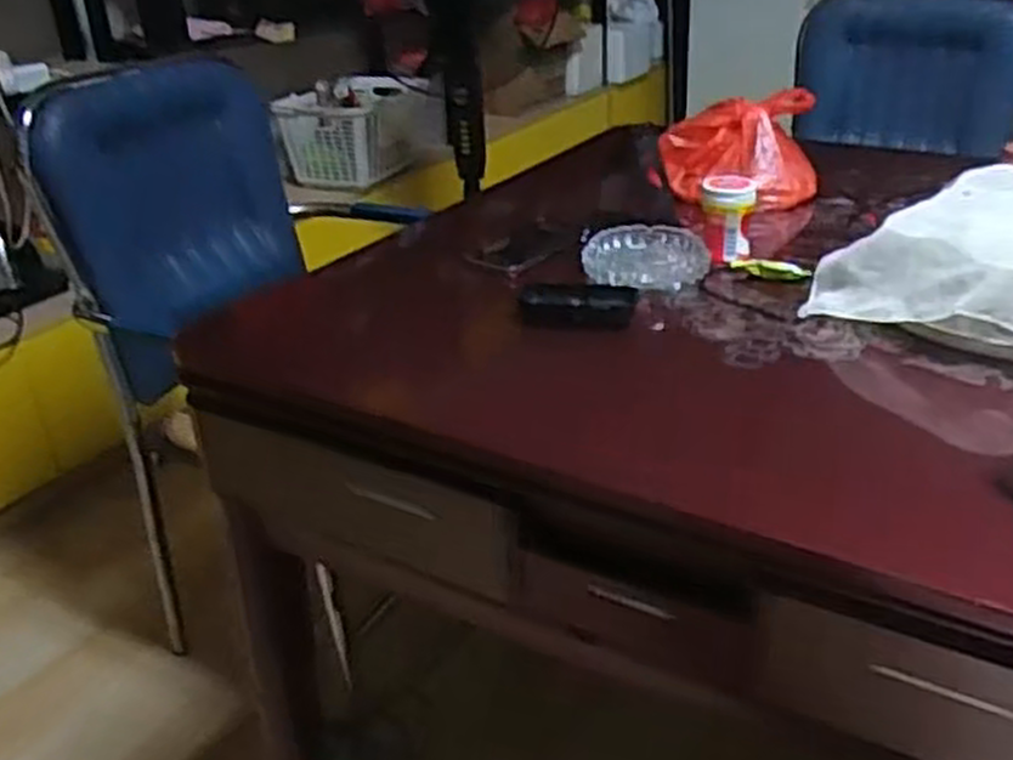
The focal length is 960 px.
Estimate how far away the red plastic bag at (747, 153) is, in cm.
123.5
